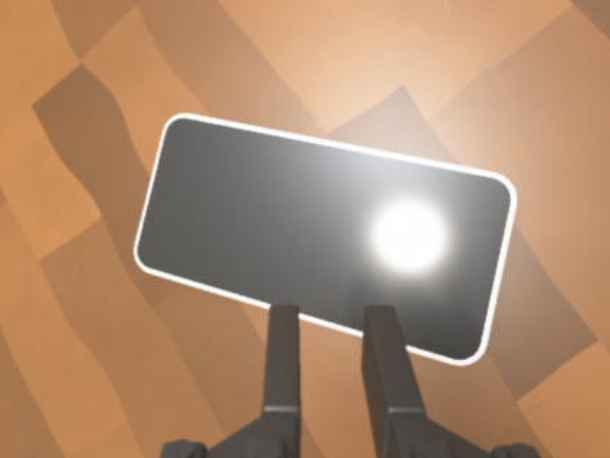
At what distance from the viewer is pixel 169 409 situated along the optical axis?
0.23 m

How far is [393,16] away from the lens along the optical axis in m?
0.21

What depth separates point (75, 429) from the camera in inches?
9.43

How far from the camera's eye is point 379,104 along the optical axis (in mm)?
210

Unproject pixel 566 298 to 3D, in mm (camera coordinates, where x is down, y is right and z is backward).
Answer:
(24, 92, -194)

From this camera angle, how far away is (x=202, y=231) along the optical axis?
21.8 cm

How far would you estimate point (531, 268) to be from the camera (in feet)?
0.64

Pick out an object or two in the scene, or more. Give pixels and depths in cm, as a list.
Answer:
- phone [330,231]: 20.5 cm

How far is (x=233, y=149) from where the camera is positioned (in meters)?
0.21

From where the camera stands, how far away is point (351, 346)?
8.32 inches
